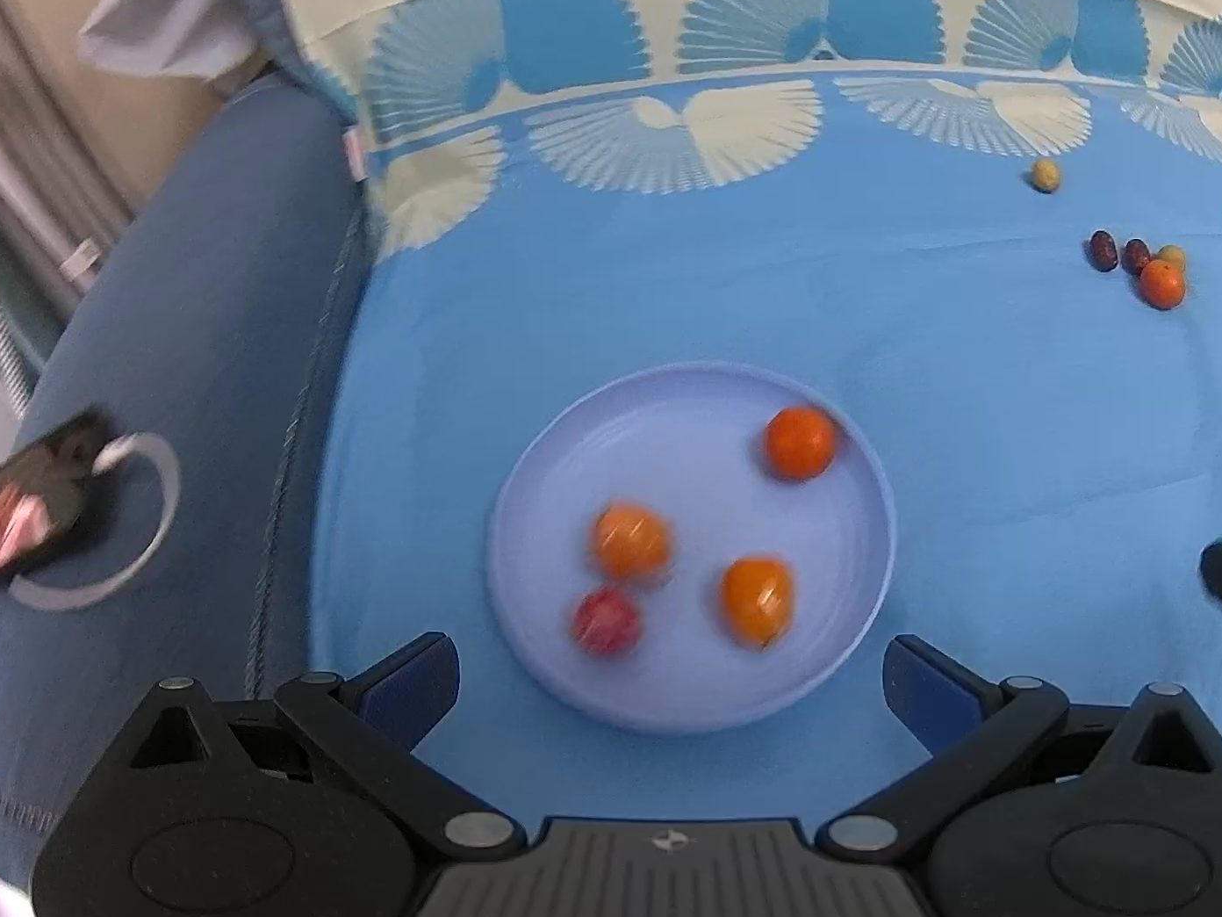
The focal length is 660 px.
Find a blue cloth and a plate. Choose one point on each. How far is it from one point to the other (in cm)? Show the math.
Blue cloth: pixel (959, 440), depth ≈ 35.4 cm
Plate: pixel (555, 668), depth ≈ 29.8 cm
Difference across the image ≈ 24.8 cm
Depth difference = 35.4 - 29.8 = 5.6 cm
Straight-line distance = √(difference across the image² + depth difference²) = √(24.8² + 5.6²) = 25.4 cm
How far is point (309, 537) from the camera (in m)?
0.35
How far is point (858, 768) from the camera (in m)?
0.27
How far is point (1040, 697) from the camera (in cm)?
8.8
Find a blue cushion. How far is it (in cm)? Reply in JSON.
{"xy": [186, 317], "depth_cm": 30.7}
